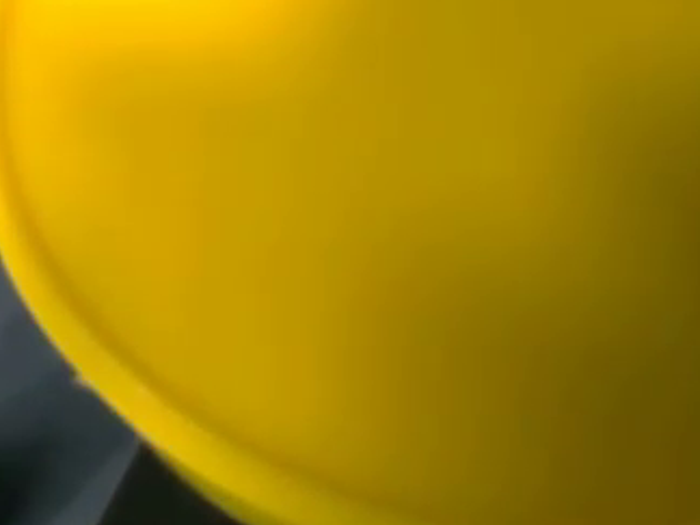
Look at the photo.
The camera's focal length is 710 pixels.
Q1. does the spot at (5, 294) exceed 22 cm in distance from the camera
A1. Yep.

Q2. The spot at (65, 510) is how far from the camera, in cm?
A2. 24.0 cm.

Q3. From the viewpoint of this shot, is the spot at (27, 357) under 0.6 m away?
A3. Yep.

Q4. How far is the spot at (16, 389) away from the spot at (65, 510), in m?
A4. 0.052 m.

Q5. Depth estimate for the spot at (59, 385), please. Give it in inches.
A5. 10.4 in.

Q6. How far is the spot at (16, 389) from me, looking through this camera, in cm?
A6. 26.3 cm.

